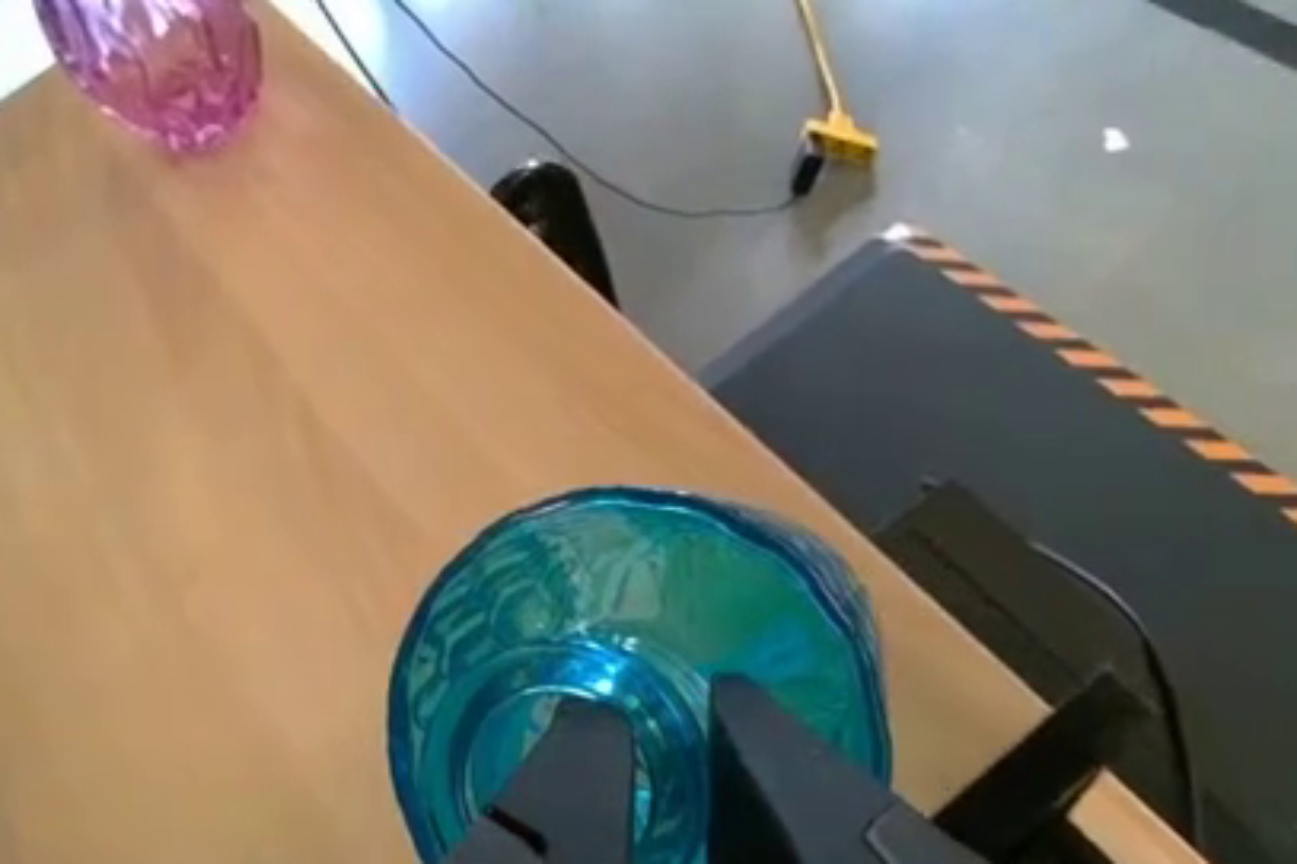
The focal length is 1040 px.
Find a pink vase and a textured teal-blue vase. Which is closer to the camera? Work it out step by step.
Pink vase: at (148, 33), depth ≈ 30.1 cm
Textured teal-blue vase: at (623, 594), depth ≈ 11.4 cm
Comparison: 11.4 < 30.1
Closer: textured teal-blue vase
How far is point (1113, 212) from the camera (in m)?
1.403
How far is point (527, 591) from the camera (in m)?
0.116
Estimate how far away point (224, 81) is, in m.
0.322
